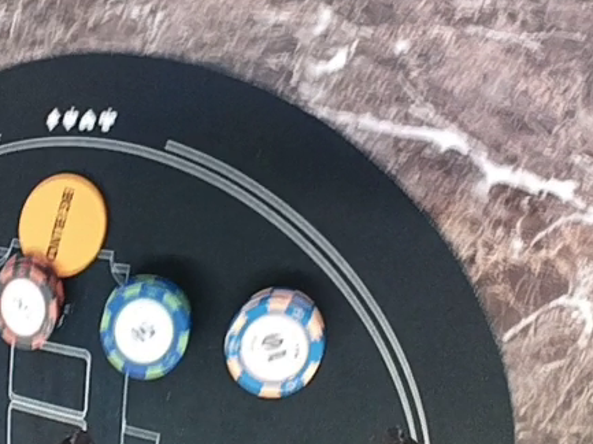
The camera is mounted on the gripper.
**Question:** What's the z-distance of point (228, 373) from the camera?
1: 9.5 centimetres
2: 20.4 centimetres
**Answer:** 2

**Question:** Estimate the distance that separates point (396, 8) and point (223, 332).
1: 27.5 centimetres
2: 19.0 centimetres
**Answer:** 2

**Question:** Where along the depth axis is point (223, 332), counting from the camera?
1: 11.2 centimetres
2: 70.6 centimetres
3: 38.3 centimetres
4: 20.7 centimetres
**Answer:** 4

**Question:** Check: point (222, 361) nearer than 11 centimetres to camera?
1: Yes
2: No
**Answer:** 2

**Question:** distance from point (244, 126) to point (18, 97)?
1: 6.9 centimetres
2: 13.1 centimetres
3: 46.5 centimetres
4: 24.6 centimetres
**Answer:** 2

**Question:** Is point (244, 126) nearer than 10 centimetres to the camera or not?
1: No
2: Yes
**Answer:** 1

